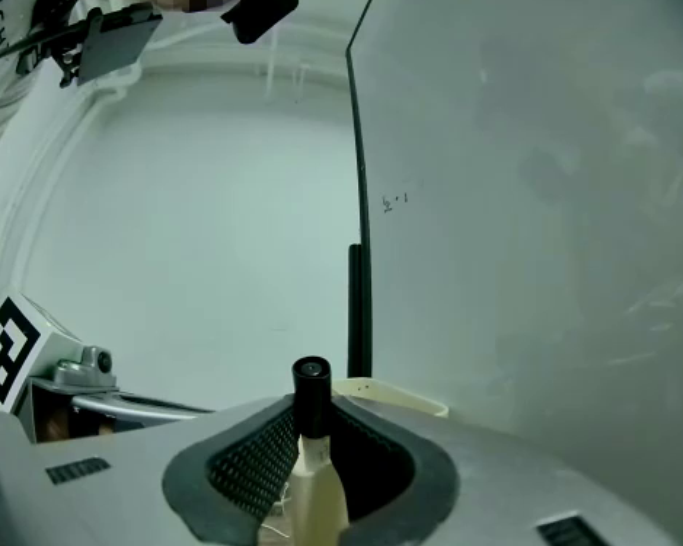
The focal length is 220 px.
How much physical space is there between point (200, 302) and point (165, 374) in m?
0.503

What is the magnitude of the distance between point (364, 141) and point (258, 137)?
1.704m

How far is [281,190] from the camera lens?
152.5 cm

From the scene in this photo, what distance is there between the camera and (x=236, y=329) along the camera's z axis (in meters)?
1.198

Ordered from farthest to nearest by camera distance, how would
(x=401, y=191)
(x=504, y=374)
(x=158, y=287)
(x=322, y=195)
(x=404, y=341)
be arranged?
(x=322, y=195) → (x=158, y=287) → (x=401, y=191) → (x=404, y=341) → (x=504, y=374)

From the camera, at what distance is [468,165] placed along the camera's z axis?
15.0 cm

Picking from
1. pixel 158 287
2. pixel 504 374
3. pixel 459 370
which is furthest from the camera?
pixel 158 287

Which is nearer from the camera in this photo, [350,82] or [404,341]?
[404,341]

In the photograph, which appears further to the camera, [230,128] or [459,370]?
[230,128]

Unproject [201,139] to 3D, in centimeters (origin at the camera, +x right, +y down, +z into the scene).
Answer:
(-108.0, -109.8, 140.2)

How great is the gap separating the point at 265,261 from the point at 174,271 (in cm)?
59.6

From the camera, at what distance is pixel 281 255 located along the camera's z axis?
1406mm

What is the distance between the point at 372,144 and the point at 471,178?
0.648ft

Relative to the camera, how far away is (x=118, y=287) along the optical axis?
97.9cm

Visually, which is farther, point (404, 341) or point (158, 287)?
point (158, 287)

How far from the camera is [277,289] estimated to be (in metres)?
1.344

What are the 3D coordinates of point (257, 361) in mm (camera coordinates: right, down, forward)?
(-498, 536, 1197)

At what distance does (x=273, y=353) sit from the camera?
48.90 inches

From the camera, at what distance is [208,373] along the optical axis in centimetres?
108.0

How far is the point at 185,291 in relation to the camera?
3.731 ft

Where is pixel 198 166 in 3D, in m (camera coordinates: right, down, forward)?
(-1.032, -0.810, 1.345)

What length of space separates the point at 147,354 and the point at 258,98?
7.596ft

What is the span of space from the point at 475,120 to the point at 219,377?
57.40 inches
